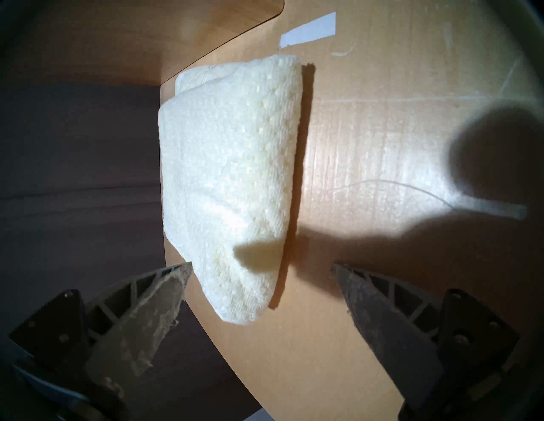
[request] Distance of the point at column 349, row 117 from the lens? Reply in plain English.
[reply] Relative to the camera, the point at column 349, row 117 sits at a depth of 4.0 in.
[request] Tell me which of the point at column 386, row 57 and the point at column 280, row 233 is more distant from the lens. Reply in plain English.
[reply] Of the point at column 386, row 57 and the point at column 280, row 233, the more remote from the camera is the point at column 280, row 233.
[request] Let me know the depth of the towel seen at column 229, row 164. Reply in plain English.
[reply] Relative to the camera, the towel seen at column 229, row 164 sits at a depth of 5.2 in.
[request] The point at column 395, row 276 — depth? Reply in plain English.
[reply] Looking through the camera, the point at column 395, row 276 is about 3.7 in away.
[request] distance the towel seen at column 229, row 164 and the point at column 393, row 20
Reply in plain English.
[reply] Taking depth into account, the towel seen at column 229, row 164 and the point at column 393, row 20 are 4.6 in apart.
